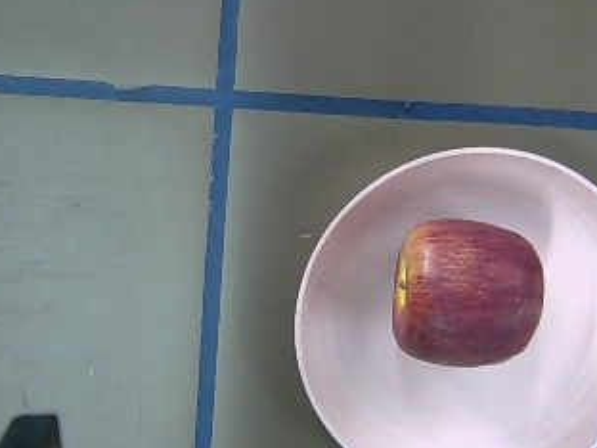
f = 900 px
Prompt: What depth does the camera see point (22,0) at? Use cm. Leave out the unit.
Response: 46.9

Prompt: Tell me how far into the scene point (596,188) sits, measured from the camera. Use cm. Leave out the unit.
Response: 47.4

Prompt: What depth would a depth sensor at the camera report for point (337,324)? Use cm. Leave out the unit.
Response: 50.0

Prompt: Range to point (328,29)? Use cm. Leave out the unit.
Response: 48.1

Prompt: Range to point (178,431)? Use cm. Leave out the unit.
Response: 51.6

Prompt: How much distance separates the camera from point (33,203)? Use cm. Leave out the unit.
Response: 48.8

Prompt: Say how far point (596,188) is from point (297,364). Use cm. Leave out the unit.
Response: 18.9

